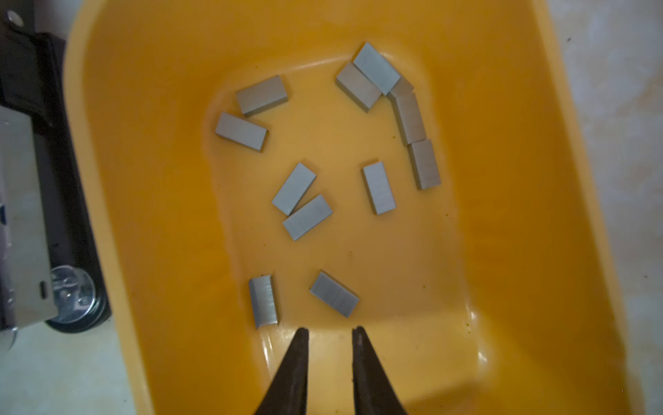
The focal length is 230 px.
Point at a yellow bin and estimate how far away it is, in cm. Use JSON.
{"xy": [480, 274], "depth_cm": 13.7}
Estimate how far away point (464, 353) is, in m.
0.14
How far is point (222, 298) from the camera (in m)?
0.12
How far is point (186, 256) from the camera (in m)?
0.10
